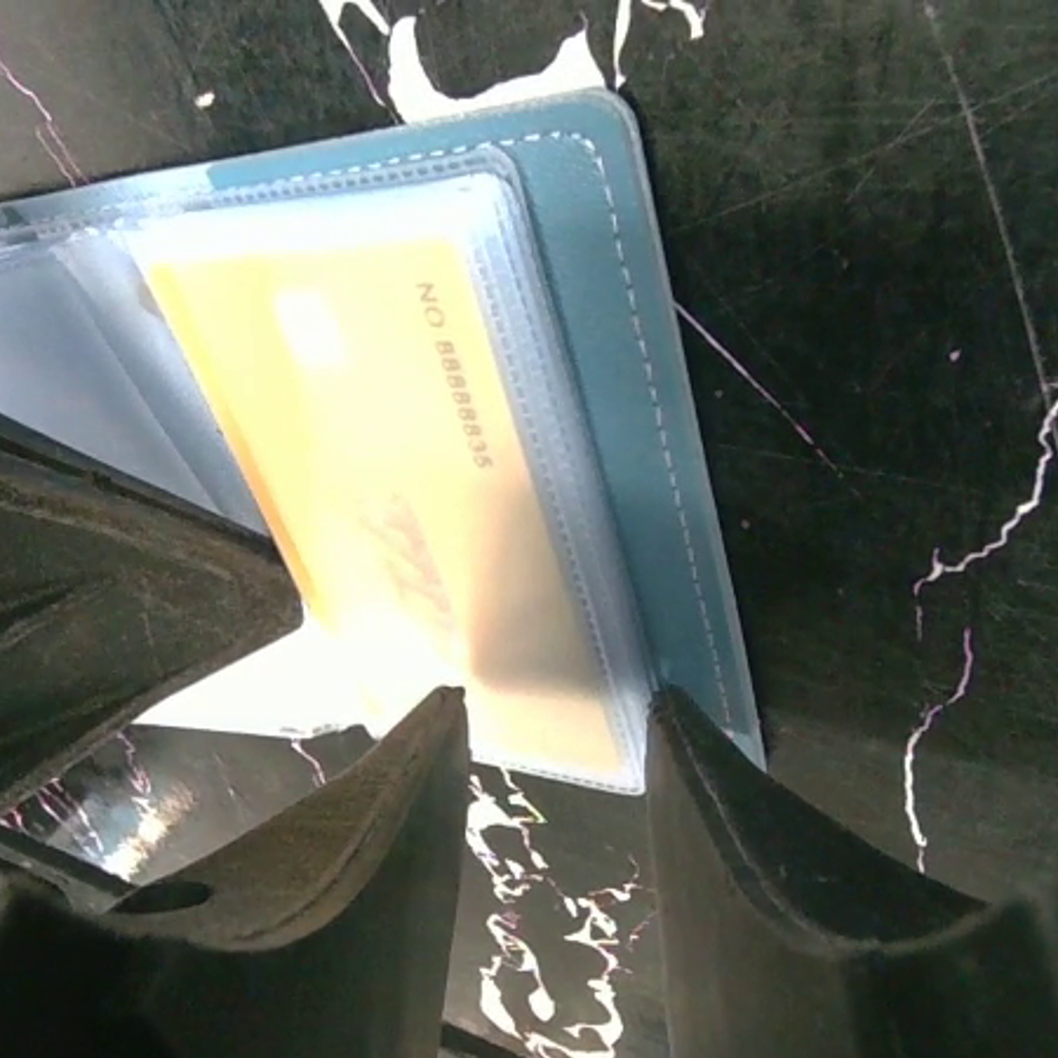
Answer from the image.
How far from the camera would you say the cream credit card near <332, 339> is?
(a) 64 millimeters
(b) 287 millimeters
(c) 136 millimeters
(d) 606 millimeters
(c) 136 millimeters
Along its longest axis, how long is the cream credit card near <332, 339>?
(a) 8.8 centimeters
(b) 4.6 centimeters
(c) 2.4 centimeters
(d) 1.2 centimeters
(a) 8.8 centimeters
